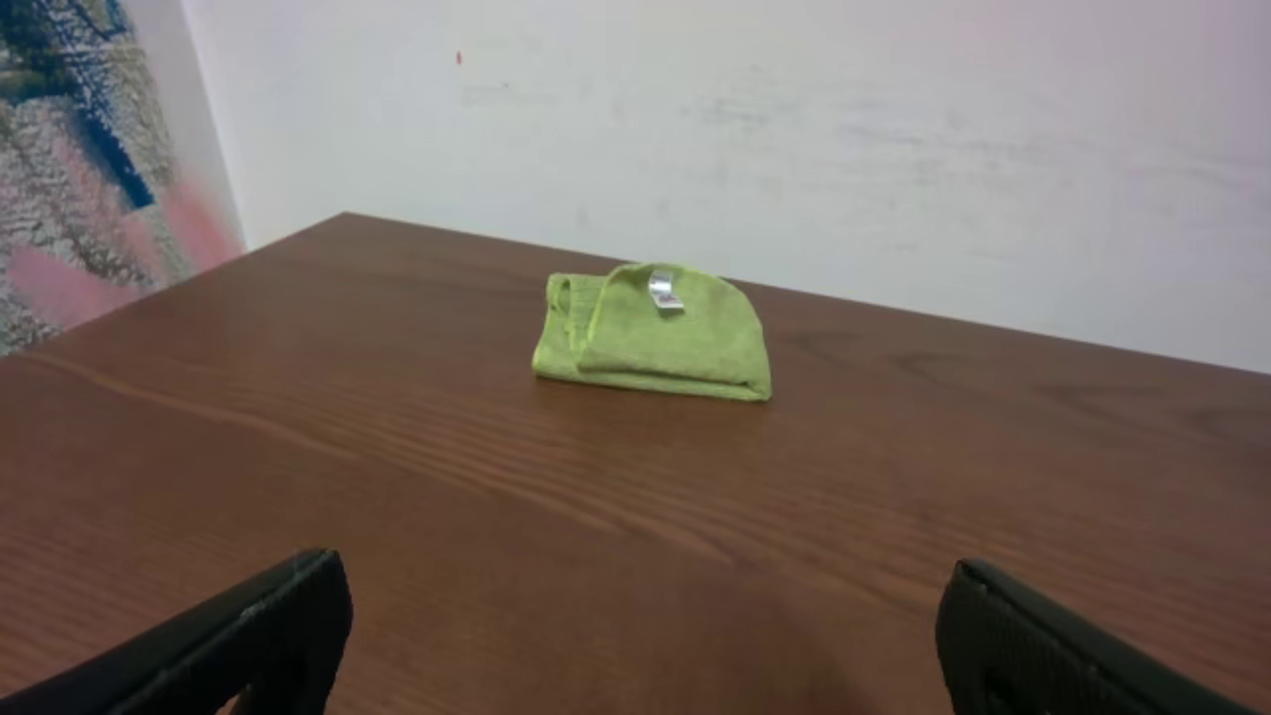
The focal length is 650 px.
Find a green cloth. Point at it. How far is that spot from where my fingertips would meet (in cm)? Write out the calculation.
Where the fingertips would meet: pixel (635, 586), depth ≈ 9.5 cm
Green cloth: pixel (620, 344), depth ≈ 45.5 cm
Ahead = object depth - fingertip depth = 45.5 - 9.5 = 36.0 cm
Right of the fingertips ≈ -1.4 cm
Down from the fingertips ≈ -4.3 cm
Distance = √(ahead² + right² + down²) = √(36.0² + (-1.4)² + (-4.3)²) = 36.3 cm
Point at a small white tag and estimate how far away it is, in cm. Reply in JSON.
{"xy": [664, 296], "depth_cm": 49.2}
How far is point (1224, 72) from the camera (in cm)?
47.9
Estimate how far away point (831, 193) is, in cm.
60.4
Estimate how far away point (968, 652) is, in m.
0.088
